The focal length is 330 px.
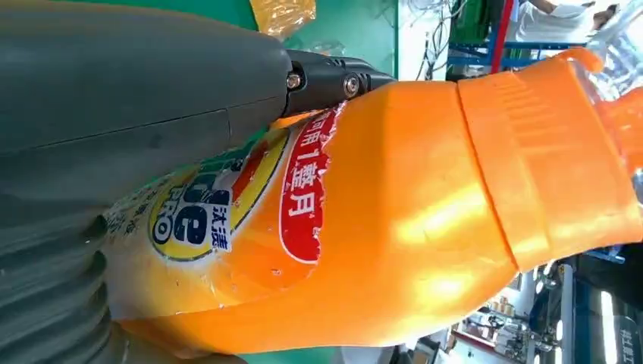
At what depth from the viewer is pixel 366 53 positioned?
2.061 feet
